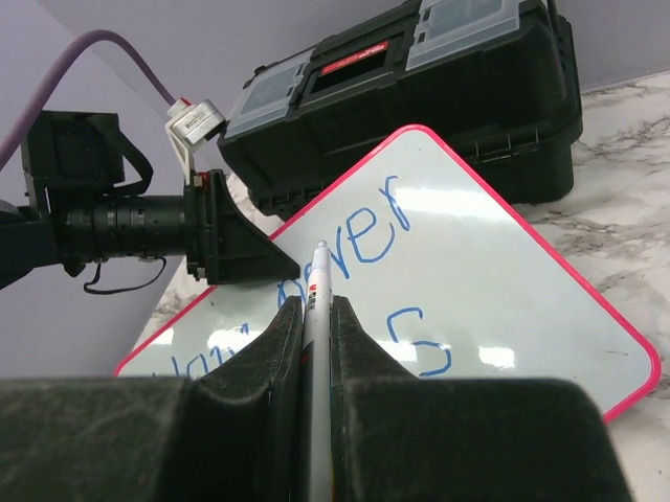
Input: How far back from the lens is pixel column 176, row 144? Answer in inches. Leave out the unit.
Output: 13.8
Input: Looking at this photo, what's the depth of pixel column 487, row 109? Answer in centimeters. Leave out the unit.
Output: 38.6
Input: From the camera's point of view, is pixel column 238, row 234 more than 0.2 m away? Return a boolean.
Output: true
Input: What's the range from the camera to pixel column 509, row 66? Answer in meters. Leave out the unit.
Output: 0.351
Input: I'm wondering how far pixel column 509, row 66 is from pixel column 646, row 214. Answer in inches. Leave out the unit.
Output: 8.3
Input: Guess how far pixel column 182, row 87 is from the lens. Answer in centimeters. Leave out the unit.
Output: 77.4
